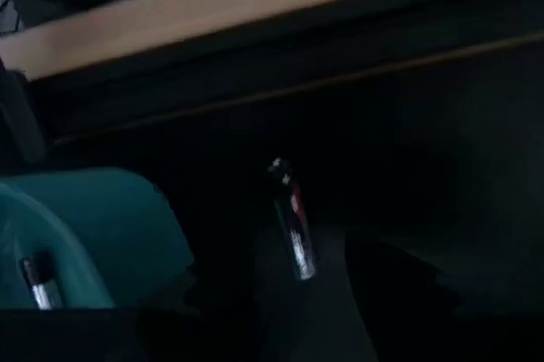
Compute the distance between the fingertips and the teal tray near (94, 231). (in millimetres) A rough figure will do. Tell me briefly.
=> Looks like 63 mm.
